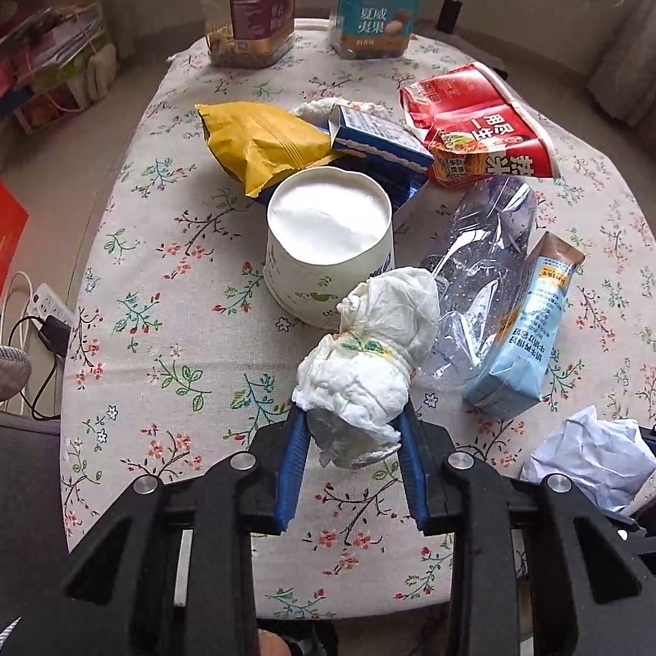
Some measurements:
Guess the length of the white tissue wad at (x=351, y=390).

3 inches.

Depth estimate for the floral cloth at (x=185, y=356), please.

7 inches.

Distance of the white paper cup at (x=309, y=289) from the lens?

6 inches.

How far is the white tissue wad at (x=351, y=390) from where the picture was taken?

4 inches.

